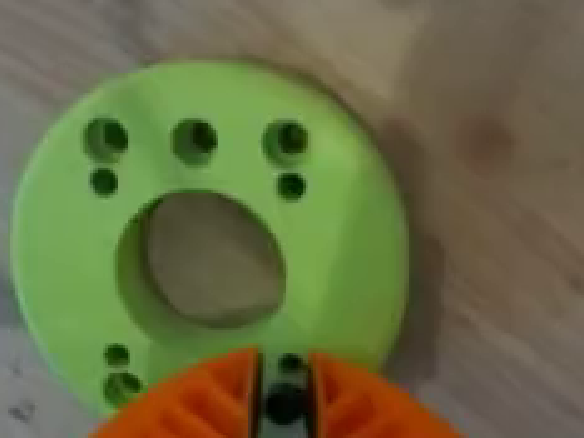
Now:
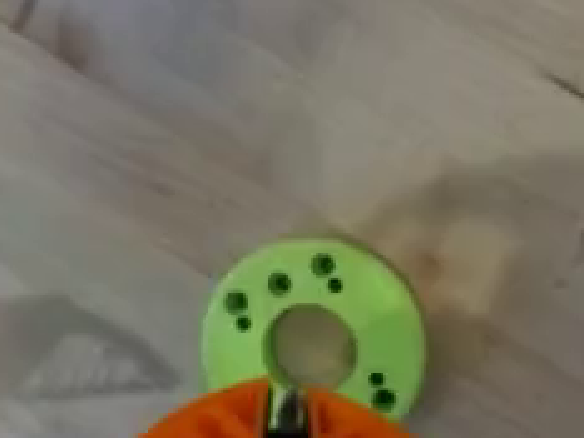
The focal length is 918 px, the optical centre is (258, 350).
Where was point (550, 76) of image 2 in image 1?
out of view
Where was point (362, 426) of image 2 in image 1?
on the gripper
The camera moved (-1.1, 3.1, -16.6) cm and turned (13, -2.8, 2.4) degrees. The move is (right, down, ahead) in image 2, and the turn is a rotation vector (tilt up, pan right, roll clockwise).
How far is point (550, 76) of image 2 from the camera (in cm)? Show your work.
Match in image 1: out of view, so can't triangulate
Depth ≈ 34.6 cm
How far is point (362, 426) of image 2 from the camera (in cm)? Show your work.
Match in image 1: it moves with the camera, so can't triangulate
Depth ≈ 15.9 cm
